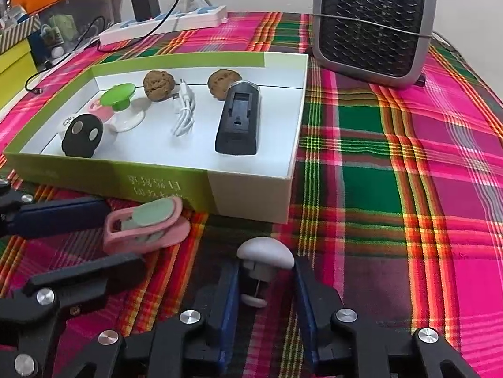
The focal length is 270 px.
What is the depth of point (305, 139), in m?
0.188
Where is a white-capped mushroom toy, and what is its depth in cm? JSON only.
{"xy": [264, 255], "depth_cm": 11.2}
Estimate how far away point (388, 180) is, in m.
0.162
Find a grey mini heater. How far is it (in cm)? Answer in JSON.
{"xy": [375, 2], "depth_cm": 17.8}
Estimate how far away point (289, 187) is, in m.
0.120
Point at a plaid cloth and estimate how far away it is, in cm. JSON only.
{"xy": [426, 208], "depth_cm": 14.7}
